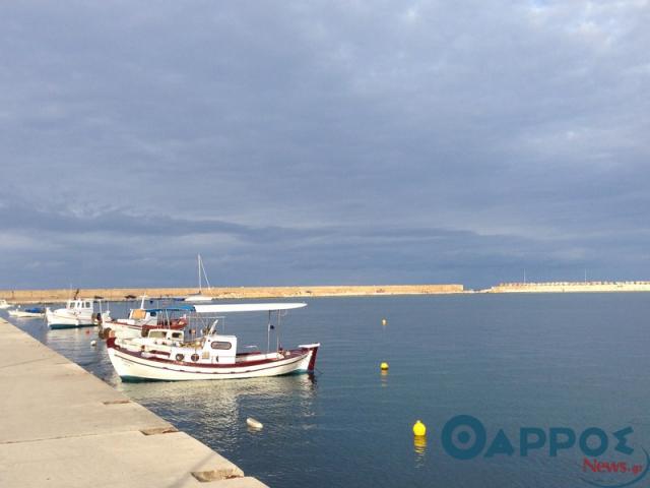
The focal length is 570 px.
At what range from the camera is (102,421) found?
64.2 feet

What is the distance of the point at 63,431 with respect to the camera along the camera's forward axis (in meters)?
18.2

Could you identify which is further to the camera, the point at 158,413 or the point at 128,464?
the point at 158,413

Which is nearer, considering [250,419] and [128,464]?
[128,464]

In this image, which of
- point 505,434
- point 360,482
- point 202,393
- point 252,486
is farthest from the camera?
point 202,393

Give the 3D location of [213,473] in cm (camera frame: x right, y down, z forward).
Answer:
(-271, 557, 1398)

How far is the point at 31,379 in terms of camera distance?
97.2 ft

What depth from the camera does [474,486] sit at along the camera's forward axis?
19.4 m

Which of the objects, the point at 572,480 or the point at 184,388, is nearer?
the point at 572,480

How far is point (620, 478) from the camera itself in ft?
67.2

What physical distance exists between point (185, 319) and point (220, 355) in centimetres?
2722

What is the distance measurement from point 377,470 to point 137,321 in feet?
175

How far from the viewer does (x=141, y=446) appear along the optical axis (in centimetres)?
1641

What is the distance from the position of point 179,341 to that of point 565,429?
2988cm

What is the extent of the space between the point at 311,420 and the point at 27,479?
16.6m

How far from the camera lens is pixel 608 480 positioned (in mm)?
20219

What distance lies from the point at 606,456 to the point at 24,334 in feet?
183

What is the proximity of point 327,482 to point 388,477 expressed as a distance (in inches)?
87.6

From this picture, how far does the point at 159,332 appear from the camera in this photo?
47625 millimetres

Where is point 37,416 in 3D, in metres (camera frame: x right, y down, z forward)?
(-10.29, 6.15, 20.53)

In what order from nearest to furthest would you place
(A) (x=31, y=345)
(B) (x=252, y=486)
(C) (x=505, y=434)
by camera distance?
1. (B) (x=252, y=486)
2. (C) (x=505, y=434)
3. (A) (x=31, y=345)

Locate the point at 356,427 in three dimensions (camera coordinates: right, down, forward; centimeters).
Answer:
(150, 861, 2698)

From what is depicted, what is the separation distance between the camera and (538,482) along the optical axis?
65.0ft
